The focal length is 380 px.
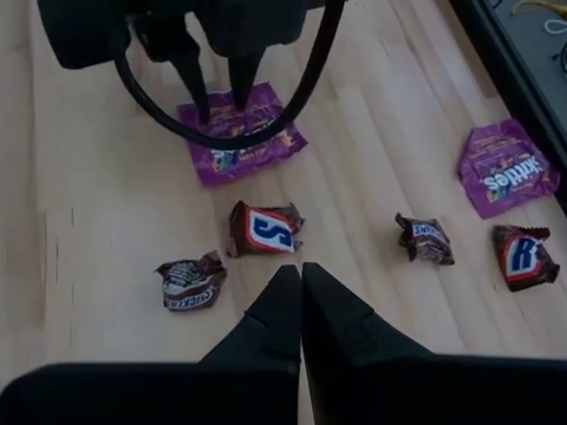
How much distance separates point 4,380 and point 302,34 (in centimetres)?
33.2

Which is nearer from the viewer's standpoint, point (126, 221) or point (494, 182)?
point (126, 221)

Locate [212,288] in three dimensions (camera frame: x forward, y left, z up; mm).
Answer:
(220, 42, -44)

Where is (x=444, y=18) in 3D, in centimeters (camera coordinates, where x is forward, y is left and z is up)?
(38.7, -15.6, 18.9)

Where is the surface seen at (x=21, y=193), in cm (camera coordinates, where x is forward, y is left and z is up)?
(23.6, 17.0, 1.3)

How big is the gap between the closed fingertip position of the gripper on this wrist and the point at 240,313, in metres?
0.139

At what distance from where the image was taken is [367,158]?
0.995ft

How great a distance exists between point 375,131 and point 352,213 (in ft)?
0.251

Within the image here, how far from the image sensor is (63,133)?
257 mm

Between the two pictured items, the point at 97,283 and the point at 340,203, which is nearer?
the point at 97,283

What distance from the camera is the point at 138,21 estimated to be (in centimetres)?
21.5

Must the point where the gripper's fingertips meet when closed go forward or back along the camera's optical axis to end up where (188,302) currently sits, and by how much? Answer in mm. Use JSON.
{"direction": "forward", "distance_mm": 106}

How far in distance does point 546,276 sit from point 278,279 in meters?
0.253

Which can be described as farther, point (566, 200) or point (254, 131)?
point (566, 200)

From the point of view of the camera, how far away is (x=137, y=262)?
0.772 ft

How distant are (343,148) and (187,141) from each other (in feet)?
0.389

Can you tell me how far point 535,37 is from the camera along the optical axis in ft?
5.990

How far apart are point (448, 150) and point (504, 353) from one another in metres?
0.156

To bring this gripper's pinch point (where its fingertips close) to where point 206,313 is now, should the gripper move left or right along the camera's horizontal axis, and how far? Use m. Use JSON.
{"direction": "left", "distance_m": 0.050}

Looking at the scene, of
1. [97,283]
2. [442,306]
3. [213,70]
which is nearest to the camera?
[97,283]

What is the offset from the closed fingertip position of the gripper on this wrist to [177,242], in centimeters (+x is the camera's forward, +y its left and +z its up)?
(13.6, 7.1, 0.0)

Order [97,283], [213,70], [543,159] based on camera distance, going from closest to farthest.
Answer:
[97,283], [213,70], [543,159]

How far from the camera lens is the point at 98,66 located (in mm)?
283

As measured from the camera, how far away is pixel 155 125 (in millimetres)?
275

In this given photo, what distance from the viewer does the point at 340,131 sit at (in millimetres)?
308

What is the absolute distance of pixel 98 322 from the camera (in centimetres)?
21.7

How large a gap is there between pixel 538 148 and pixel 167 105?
30.4cm
